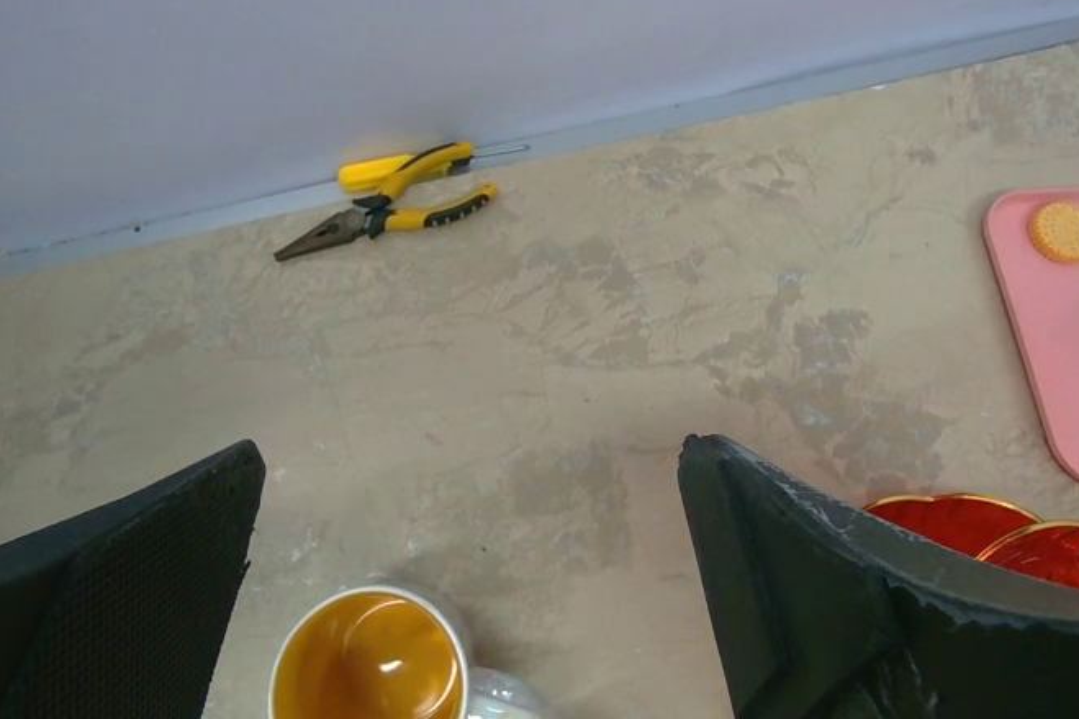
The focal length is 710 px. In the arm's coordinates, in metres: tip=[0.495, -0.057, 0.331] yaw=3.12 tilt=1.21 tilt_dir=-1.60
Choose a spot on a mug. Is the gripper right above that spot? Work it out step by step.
Mug: at (372, 662)
Spot straight below the gripper: (492, 559)
Error right in the picture: about -0.069 m
Error up in the picture: about -0.057 m
Picture right, in the arm's axes = (cos(yaw), sin(yaw)) = (cos(3.12), sin(3.12)) = (-1.000, 0.022)
Picture up, in the arm's axes = (-sin(yaw), cos(yaw)) = (-0.022, -1.000)
Move = error right * picture right + error up * picture up = -0.069 * (-1.000, 0.022) + (-0.057) * (-0.022, -1.000) = (0.070, 0.055) m
Target = tip + move = (0.495, -0.057) + (0.070, 0.055) = (0.565, -0.002) m
Length of the move = sqrt(0.070^2 + 0.055^2) = 0.089 m
Lined up (within 0.02 m)? 0.089 >= 0.02, so no
